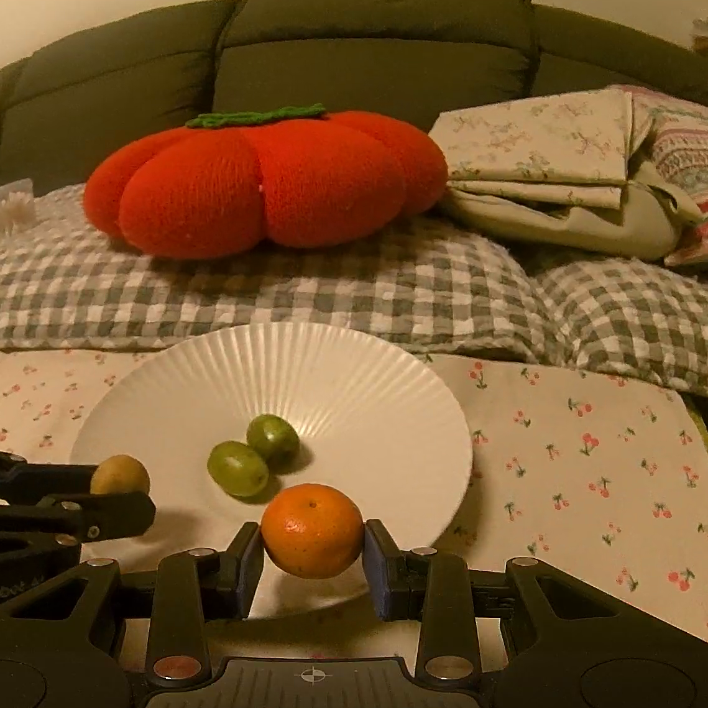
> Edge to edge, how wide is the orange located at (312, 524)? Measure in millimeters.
around 29mm
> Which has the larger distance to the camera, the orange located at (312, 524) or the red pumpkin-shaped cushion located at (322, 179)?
the red pumpkin-shaped cushion
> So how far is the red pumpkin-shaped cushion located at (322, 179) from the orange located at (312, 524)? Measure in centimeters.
around 27.4cm
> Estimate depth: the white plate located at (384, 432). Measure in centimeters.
around 25.6cm
